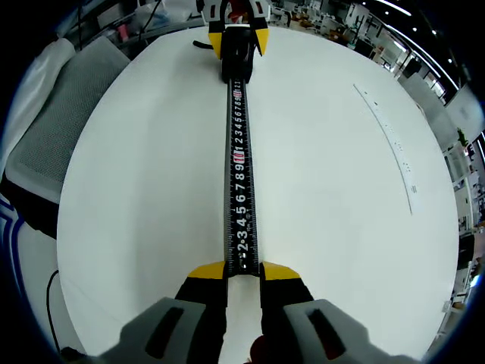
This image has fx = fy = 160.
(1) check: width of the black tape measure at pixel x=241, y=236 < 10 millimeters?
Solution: Nope
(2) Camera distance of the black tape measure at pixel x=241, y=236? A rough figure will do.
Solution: About 120 millimeters
